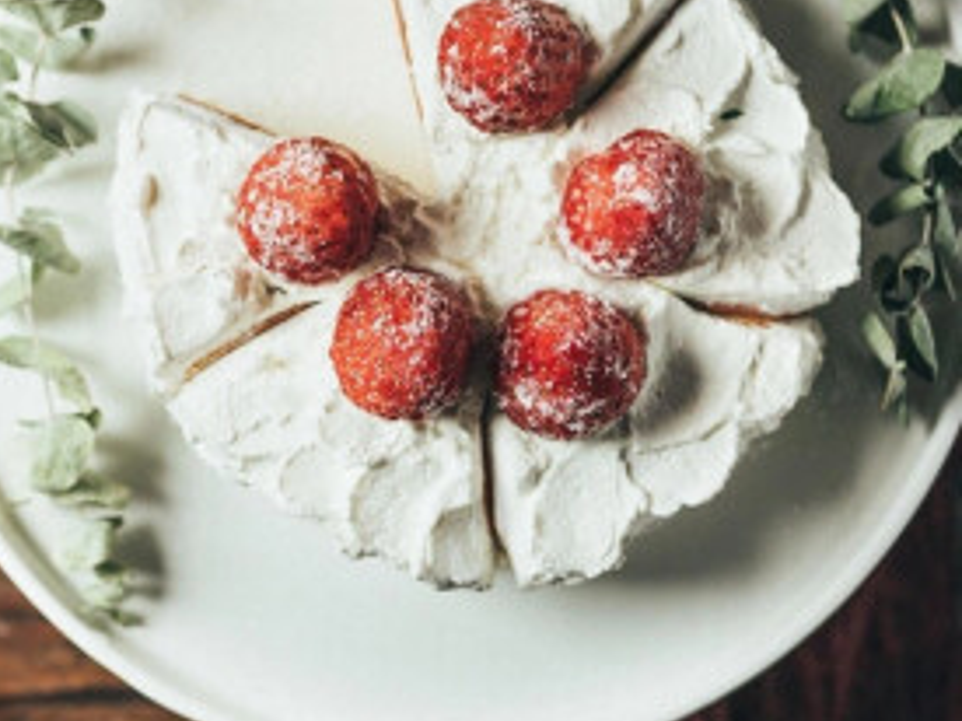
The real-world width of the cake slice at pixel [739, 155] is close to 73 millimetres.
